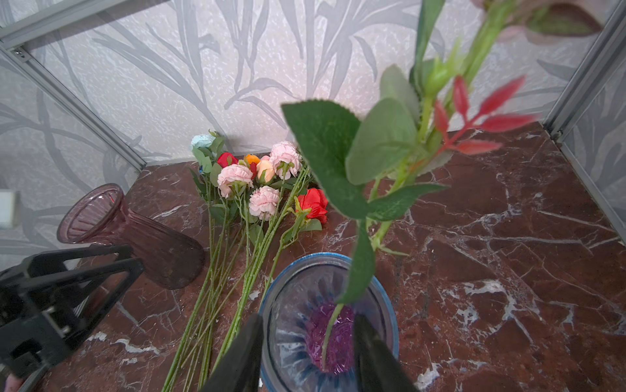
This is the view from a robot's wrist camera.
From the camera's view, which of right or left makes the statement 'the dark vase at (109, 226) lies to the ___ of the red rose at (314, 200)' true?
Left.

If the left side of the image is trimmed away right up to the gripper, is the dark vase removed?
Yes.

